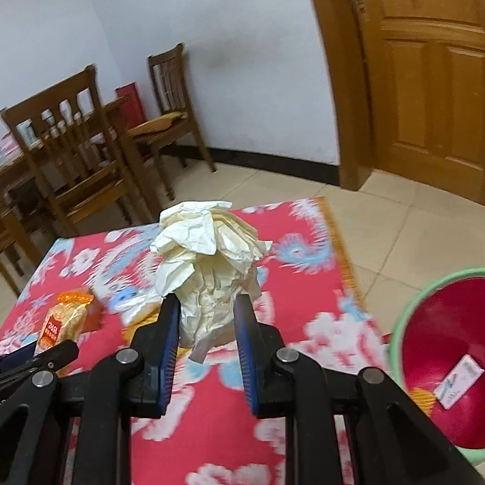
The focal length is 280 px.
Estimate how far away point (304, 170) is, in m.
1.535
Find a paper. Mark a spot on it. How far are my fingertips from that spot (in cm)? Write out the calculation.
Where the fingertips would meet: pixel (209, 308), depth ≈ 12.9 cm
Paper: pixel (210, 251), depth ≈ 10.9 cm
Forward = object depth - fingertip depth = 10.9 - 12.9 = -2.0 cm
Right of the fingertips ≈ 0.0 cm
Down from the fingertips ≈ -2.8 cm
Total distance = √(forward² + right² + down²) = √((-2.0)² + 0.0² + (-2.8)²) = 3.4 cm
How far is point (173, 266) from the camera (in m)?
0.116
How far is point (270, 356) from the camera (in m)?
0.080
